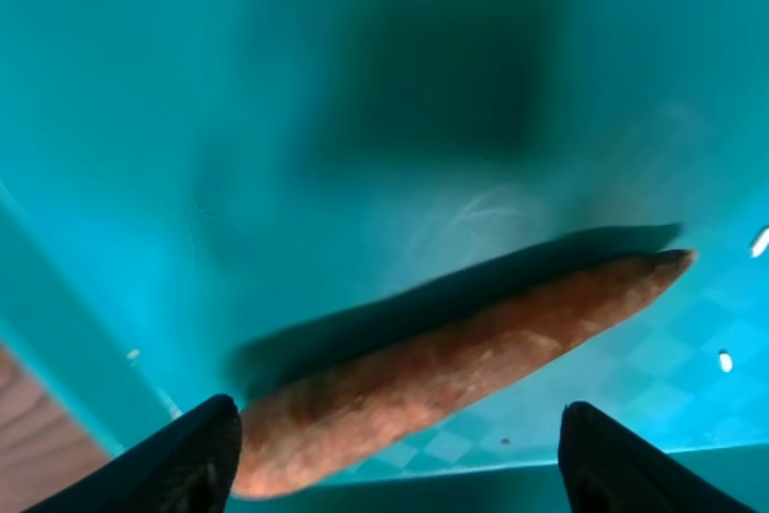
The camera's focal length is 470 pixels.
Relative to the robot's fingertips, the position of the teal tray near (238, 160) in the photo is higher.
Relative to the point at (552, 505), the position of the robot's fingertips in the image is higher.
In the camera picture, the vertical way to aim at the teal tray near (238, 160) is up.
